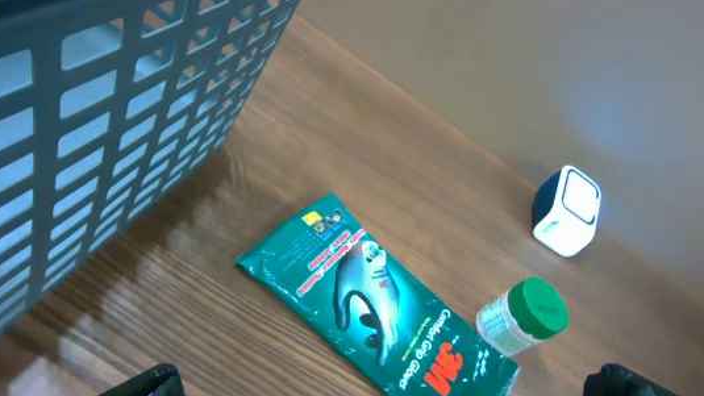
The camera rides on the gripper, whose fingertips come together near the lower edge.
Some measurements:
> Is the grey grid to the gripper's left or to its right? Reply in plain English.
It's left for the grey grid.
> Compared with the jaws, is the pack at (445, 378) on the left or the right? Reply in plain English.
I'd say right.
> What is the remaining forward travel for the fingers to reach the grey grid? (Unit: millimeters) Reply in plain English.
I'd say 131 mm.
